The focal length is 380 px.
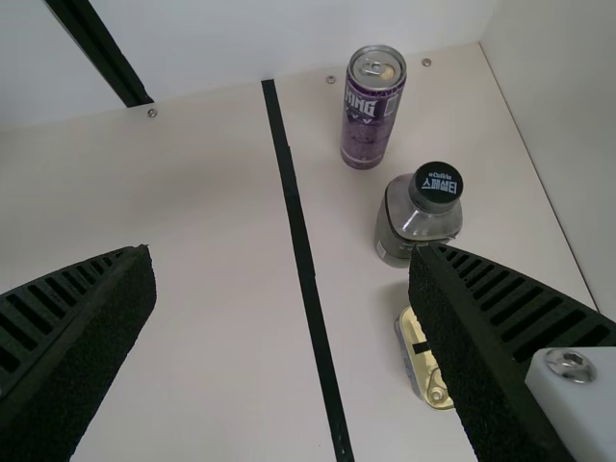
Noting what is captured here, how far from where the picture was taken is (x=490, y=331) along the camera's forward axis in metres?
0.07

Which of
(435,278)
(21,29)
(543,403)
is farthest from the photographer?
(21,29)

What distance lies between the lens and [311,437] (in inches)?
15.27

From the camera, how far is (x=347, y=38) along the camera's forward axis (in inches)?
19.58

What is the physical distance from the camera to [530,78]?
45.7 cm

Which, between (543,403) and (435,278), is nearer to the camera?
(543,403)

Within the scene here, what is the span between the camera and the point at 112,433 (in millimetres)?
396

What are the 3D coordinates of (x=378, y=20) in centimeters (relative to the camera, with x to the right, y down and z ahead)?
(9.0, -26.8, 48.0)

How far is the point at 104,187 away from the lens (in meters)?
0.49

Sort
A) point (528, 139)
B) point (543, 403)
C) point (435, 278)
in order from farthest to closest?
point (528, 139) > point (435, 278) > point (543, 403)

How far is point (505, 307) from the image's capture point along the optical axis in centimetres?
7.8

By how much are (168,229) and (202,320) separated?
124 millimetres

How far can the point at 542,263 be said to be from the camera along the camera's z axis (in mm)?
439

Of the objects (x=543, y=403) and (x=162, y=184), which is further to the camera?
(x=162, y=184)

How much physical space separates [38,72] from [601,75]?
2.024 ft

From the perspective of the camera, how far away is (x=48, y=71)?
0.46 m

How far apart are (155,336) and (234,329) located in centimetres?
9.1

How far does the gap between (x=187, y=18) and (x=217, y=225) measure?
0.24m

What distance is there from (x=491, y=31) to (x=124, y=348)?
1.970ft

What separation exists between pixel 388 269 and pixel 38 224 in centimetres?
44.6

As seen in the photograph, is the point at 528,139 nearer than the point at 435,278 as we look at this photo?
No

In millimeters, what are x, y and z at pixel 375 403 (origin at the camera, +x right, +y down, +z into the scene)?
(71, 183, 396)

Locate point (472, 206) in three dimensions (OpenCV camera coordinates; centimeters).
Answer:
(20.2, -2.9, 46.6)
